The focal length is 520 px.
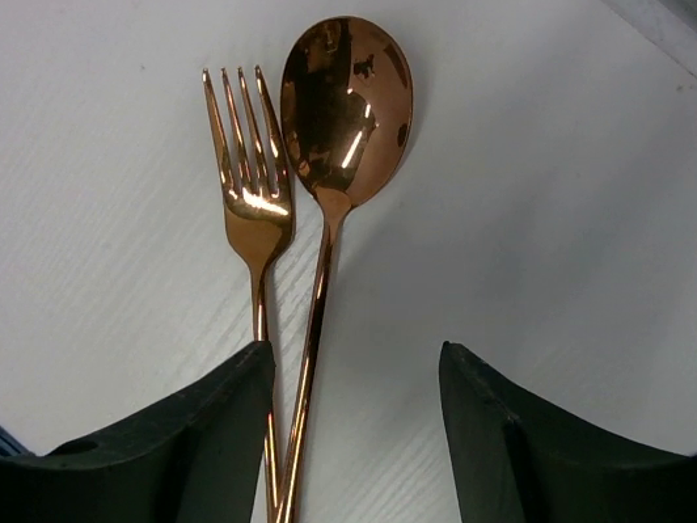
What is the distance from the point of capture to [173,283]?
0.594ft

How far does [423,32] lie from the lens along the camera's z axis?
16.1cm

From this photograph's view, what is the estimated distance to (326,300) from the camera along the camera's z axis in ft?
0.568

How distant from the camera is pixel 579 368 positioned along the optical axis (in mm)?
163

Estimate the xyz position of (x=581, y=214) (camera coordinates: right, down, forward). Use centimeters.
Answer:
(7.2, -1.5, 15.9)

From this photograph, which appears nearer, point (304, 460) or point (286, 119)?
point (286, 119)

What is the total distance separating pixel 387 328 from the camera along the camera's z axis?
171 mm

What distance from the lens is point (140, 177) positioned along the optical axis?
179 mm

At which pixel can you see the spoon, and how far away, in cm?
(343, 93), 14.5 cm

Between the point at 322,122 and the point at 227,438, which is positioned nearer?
the point at 227,438

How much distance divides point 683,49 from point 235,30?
141 mm

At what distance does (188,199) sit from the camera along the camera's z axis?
0.177m

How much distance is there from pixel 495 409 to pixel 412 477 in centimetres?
9.8

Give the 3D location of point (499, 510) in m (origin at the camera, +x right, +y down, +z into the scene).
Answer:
(0.025, 0.040, 0.082)

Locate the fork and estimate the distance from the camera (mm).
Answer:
(252, 205), 170 mm

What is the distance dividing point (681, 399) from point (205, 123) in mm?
178

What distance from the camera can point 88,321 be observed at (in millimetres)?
187

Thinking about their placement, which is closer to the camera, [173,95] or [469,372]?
[469,372]

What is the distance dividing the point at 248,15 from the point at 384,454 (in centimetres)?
15.3
